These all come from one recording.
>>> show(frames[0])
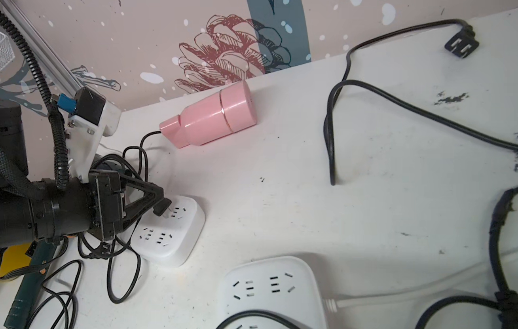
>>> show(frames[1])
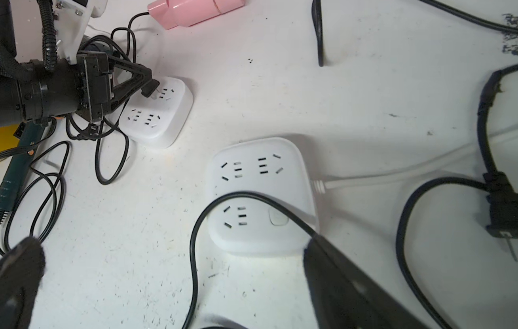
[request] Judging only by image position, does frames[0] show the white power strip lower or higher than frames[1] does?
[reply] lower
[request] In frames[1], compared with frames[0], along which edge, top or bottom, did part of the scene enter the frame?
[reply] bottom
